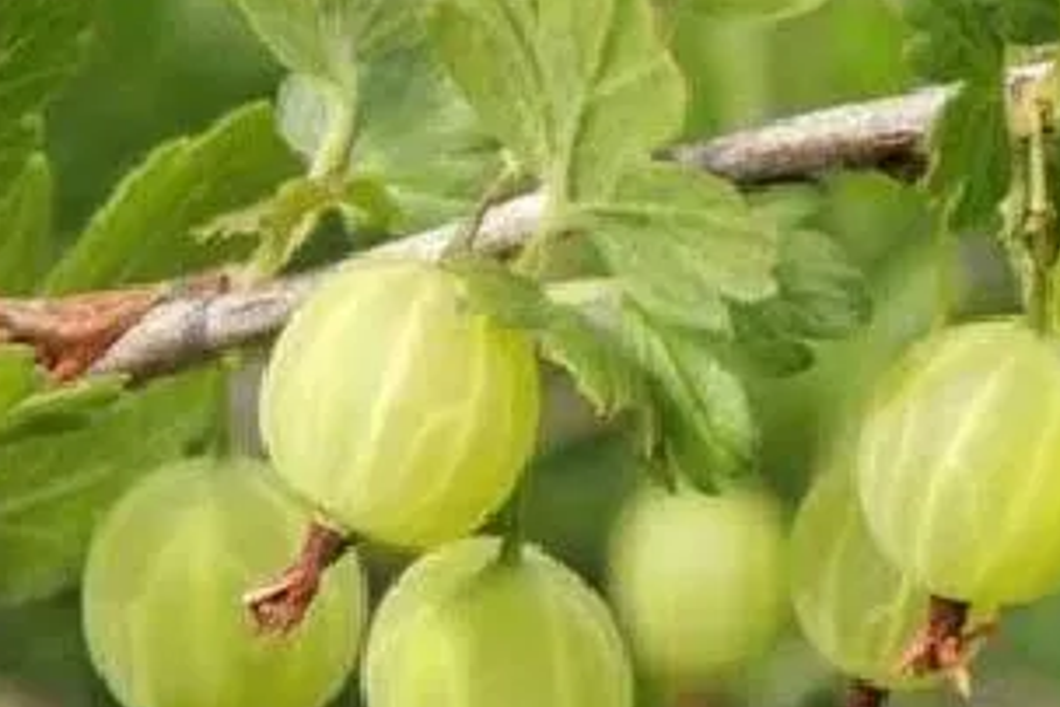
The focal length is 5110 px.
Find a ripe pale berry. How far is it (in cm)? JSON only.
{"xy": [400, 404], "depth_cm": 29.6}
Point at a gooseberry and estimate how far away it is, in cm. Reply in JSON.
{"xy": [495, 691], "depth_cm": 31.4}
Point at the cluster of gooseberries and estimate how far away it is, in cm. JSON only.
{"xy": [502, 607], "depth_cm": 31.7}
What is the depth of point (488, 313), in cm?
30.0
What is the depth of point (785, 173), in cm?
31.5
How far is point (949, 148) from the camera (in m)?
0.310
